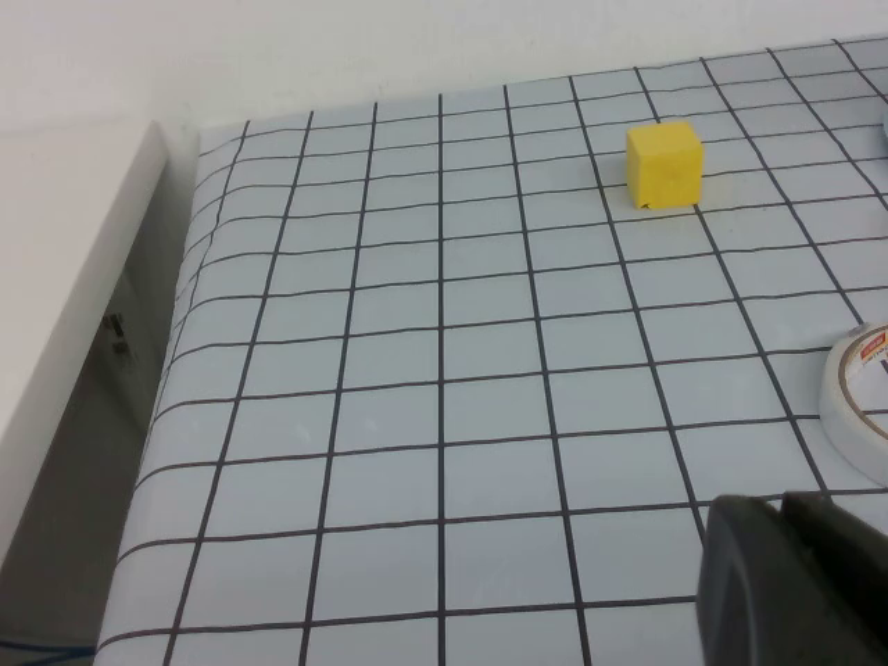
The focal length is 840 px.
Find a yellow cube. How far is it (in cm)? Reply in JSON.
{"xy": [662, 164], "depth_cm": 47.0}
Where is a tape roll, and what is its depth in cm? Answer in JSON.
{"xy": [863, 400], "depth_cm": 35.4}
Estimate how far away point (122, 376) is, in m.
0.647
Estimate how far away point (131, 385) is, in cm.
66.0
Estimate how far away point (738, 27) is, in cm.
63.4
